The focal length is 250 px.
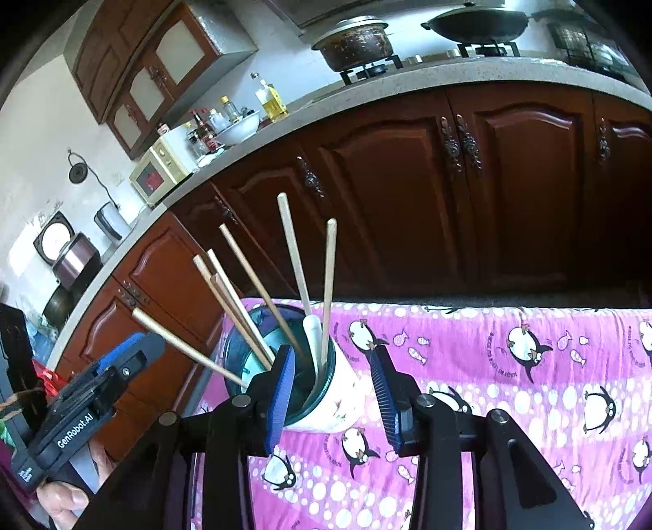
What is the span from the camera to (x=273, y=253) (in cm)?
99.7

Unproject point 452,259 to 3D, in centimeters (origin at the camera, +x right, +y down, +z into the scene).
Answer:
(38.9, -9.8, 71.9)

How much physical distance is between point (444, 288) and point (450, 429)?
0.860m

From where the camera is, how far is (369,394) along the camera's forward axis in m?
0.286

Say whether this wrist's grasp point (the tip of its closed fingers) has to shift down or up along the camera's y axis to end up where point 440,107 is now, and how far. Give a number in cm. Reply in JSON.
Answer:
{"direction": "up", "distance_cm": 42.8}

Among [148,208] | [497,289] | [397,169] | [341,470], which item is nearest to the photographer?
[341,470]

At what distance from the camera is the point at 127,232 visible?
939mm

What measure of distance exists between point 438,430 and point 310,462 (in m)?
0.262

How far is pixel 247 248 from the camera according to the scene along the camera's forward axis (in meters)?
1.020

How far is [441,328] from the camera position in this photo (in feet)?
0.818

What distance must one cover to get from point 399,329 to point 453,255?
54.8 centimetres

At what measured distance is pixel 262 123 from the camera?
0.808 meters

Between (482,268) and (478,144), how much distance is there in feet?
1.341

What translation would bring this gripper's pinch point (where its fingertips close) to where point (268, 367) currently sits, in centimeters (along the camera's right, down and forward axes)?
(-6.7, 4.9, 13.4)

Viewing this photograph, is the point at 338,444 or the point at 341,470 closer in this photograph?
the point at 341,470

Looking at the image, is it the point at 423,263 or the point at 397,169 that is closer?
the point at 397,169

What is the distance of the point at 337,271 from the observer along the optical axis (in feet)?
3.146

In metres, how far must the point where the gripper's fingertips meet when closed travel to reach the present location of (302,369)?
0.140

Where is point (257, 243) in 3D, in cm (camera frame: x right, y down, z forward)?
(-28.7, -18.8, 97.6)

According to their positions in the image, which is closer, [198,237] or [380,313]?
[380,313]

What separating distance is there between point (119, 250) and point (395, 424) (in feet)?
3.788

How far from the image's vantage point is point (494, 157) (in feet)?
1.409

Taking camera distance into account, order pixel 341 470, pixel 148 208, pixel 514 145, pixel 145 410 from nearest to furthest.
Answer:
1. pixel 341 470
2. pixel 514 145
3. pixel 145 410
4. pixel 148 208

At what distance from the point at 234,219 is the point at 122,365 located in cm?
88.2

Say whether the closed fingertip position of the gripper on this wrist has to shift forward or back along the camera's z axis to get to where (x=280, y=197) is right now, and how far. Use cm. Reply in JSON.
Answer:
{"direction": "forward", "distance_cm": 4.5}

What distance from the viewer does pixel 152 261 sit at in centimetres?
91.4

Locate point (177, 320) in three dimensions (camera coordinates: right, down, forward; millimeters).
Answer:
(-713, 144, 1033)
